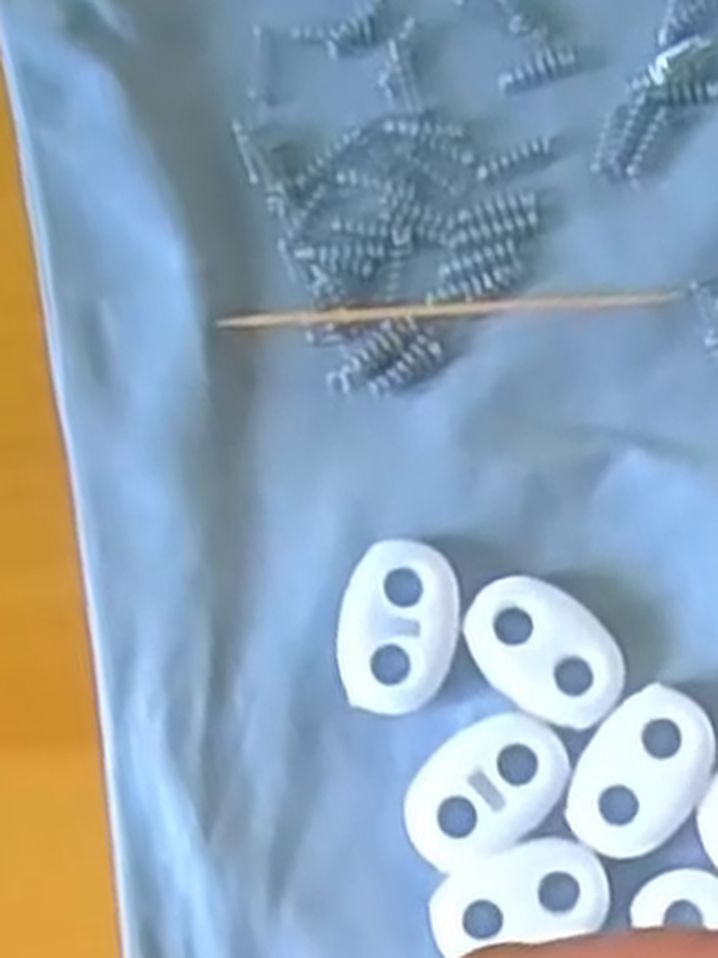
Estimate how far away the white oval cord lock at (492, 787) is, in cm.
20.2
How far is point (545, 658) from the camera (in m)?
0.203
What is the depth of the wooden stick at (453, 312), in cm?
21.7
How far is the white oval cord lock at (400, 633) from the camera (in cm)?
20.7
